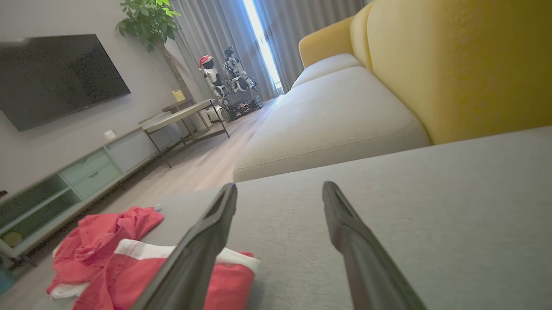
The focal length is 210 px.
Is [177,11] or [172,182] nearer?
[172,182]

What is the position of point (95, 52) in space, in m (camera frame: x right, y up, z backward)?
(-2.069, 1.375, -2.336)

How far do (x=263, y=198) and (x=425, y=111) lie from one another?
465 mm

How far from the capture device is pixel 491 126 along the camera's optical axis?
399 mm

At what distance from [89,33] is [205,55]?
166.4 centimetres

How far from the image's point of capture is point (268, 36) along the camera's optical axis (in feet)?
10.968

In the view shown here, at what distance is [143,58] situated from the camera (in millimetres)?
2976

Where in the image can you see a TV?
(56, 77)

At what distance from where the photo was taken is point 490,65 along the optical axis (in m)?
0.351

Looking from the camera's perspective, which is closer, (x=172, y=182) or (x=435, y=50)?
(x=435, y=50)

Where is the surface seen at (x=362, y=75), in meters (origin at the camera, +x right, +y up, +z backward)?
(0.432, 0.486, -1.060)

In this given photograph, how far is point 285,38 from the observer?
331.1 cm

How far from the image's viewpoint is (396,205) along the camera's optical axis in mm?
244

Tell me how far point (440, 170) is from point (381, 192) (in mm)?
82

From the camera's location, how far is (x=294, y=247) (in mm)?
247

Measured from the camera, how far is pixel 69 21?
2.151 m

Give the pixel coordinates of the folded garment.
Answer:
[142, 275]

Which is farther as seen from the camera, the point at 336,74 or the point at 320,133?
the point at 336,74

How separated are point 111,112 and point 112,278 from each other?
2.944 m
